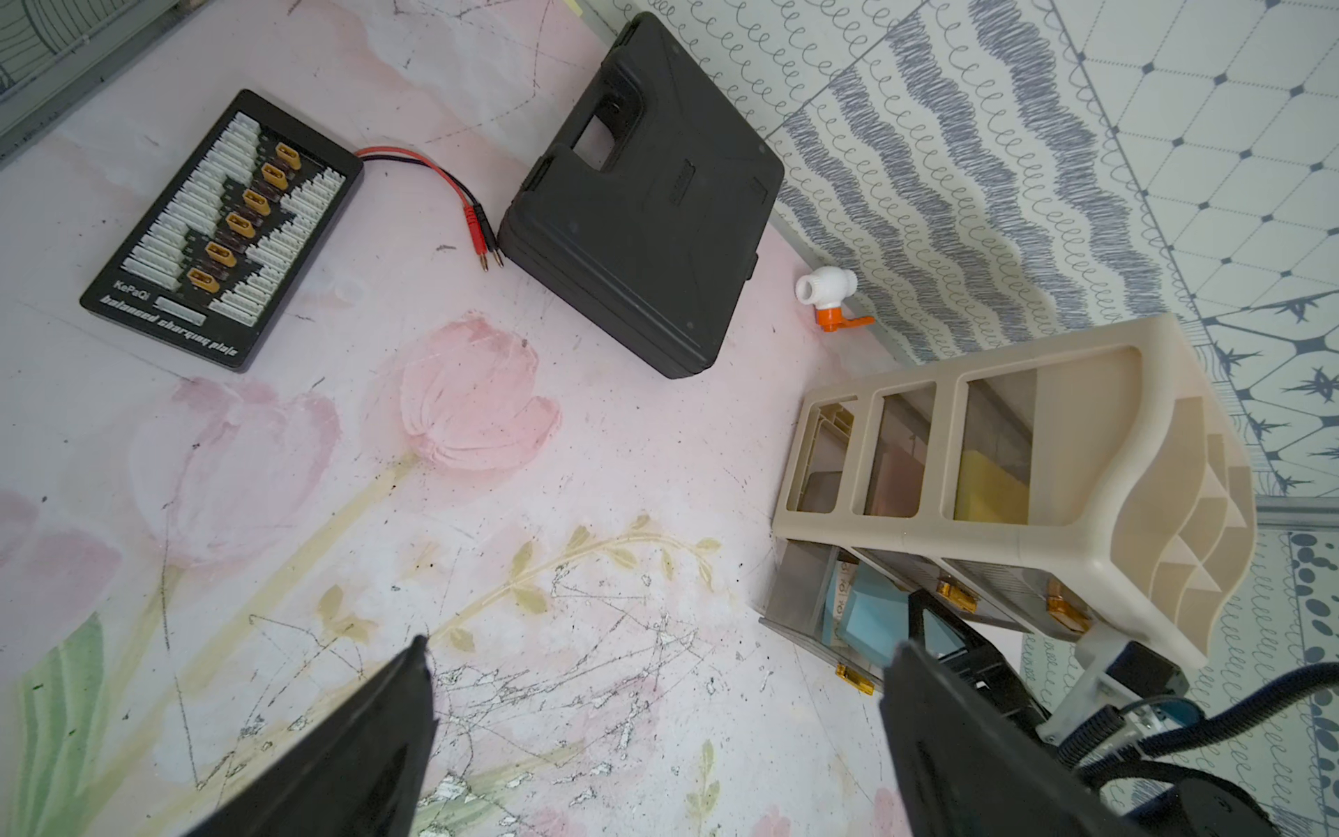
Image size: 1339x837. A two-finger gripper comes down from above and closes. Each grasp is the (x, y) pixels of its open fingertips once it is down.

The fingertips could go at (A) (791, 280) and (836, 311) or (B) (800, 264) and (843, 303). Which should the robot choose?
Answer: B

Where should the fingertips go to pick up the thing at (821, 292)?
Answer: [[810, 265], [840, 337]]

